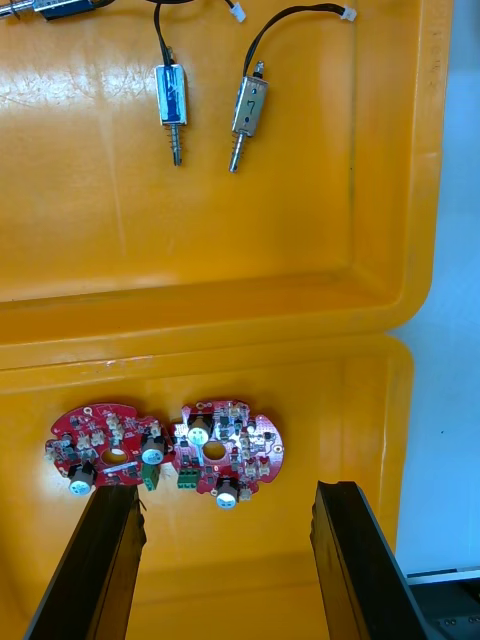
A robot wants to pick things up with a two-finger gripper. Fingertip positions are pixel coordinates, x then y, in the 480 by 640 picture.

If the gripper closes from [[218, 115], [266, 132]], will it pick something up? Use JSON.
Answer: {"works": true}

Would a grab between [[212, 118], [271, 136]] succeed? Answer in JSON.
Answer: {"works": true}

